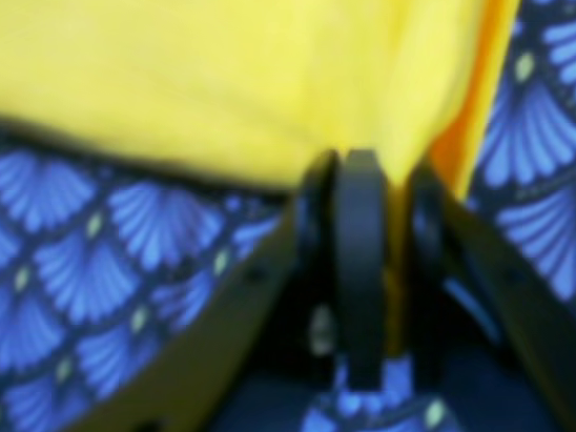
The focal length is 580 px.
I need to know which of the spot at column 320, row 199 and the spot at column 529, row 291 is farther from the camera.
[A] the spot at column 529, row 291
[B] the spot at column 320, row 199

B

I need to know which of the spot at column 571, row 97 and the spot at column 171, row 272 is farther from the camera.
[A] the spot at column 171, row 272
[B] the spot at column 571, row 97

A

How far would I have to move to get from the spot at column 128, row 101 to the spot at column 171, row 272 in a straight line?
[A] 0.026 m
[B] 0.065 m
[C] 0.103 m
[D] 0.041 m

D

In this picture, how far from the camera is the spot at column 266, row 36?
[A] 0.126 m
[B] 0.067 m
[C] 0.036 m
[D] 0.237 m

A

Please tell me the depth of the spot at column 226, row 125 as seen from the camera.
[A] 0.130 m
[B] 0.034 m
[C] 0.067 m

A

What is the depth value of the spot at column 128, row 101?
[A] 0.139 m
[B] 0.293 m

A

